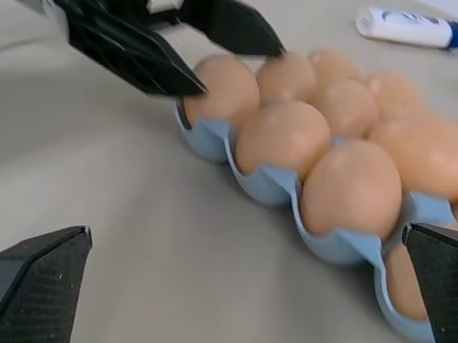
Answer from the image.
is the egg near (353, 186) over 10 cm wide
No
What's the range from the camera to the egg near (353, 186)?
18.9 cm
